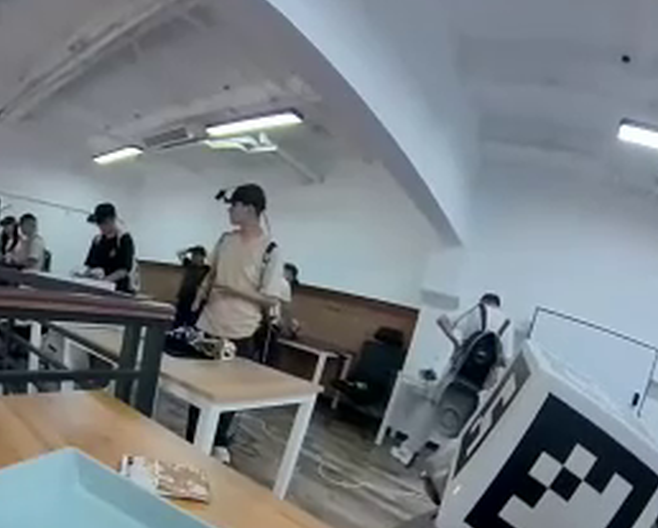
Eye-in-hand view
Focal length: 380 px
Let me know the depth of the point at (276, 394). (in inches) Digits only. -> 60.0
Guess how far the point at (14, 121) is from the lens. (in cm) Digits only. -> 480.7
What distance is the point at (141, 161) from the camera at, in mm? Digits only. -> 6157
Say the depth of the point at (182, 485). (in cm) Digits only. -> 49.4
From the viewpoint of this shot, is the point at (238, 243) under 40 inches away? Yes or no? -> no
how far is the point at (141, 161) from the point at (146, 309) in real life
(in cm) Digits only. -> 590.0
